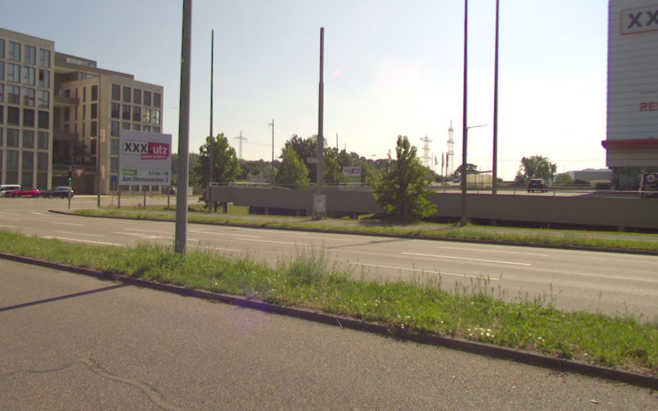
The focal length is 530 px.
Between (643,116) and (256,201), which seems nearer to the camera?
(256,201)

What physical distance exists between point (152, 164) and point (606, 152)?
195ft

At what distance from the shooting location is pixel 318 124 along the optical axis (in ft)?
89.6

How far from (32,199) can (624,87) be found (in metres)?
77.1

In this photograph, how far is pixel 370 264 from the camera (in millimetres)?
11155

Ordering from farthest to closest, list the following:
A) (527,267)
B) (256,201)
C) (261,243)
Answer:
(256,201), (261,243), (527,267)

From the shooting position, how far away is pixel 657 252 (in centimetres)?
1585

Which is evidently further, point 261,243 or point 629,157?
point 629,157

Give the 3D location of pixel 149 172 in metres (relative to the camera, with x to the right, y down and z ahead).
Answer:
(-14.51, -2.51, 41.14)

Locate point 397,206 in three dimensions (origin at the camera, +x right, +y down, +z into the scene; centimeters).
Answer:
(326, 2, 2634)

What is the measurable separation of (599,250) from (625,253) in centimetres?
84

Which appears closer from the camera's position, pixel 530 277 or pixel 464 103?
pixel 530 277

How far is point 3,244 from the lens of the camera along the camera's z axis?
36.7ft

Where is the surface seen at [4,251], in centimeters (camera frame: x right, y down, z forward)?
(-655, 93, 1004)

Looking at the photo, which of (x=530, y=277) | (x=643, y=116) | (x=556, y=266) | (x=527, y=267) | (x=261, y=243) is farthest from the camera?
(x=643, y=116)

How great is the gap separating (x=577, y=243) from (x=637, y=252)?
148 cm

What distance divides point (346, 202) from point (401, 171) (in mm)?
7034

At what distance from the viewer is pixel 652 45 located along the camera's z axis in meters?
70.8

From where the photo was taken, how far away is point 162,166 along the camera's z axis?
4221 centimetres

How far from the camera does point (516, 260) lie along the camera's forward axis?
42.8ft

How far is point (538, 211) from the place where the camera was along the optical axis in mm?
27723

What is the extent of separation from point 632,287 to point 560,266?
277 cm

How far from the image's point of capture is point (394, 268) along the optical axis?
35.0 feet
